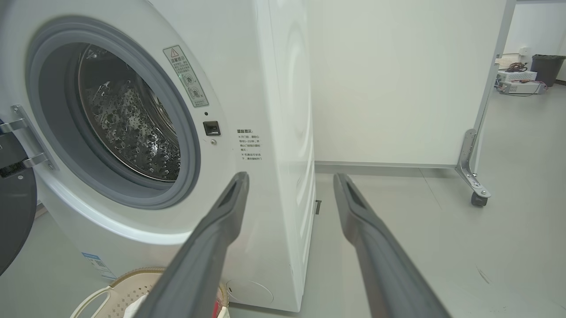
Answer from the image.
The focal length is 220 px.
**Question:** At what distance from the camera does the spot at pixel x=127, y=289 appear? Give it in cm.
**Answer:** 49.0 cm

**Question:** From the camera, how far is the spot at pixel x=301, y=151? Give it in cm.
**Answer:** 47.4 cm

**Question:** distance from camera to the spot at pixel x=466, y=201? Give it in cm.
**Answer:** 77.2 cm

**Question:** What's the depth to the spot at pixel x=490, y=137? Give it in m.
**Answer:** 1.189 m

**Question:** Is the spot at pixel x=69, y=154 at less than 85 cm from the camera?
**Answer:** yes

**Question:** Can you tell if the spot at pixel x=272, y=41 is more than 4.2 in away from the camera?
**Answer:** yes

